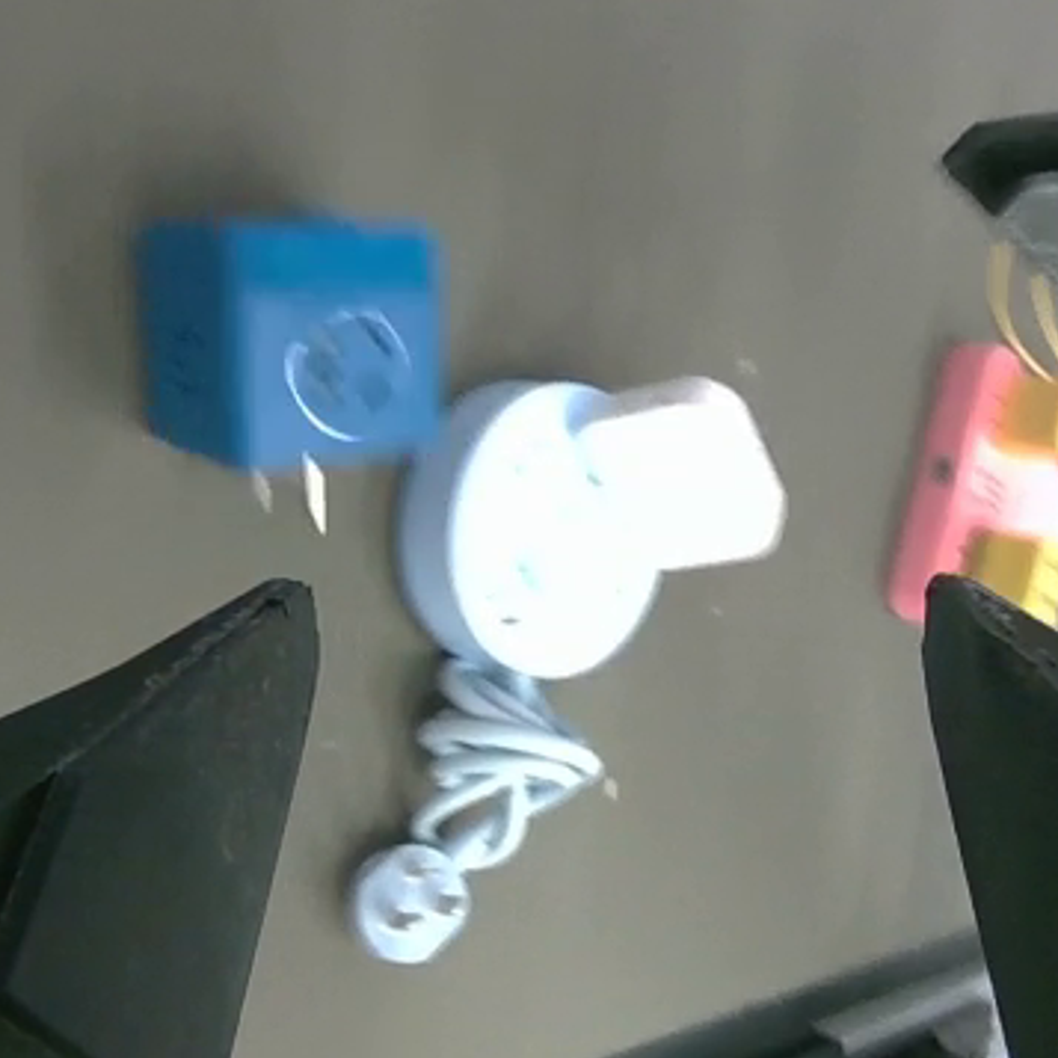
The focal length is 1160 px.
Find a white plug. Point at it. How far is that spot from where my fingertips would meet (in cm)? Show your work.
Where the fingertips would meet: pixel (615, 604), depth ≈ 14.9 cm
White plug: pixel (410, 899), depth ≈ 37.3 cm
Ahead = object depth - fingertip depth = 37.3 - 14.9 = 22.4 cm
Right of the fingertips ≈ -6.5 cm
Down from the fingertips ≈ 12.4 cm
Total distance = √(ahead² + right² + down²) = √(22.4² + (-6.5)² + 12.4²) = 26.4 cm
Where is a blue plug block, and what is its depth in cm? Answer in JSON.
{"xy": [291, 333], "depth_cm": 27.7}
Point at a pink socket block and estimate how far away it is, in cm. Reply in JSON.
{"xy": [970, 490], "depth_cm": 60.3}
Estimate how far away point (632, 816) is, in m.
0.484
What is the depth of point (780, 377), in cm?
52.2
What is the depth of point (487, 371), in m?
0.400
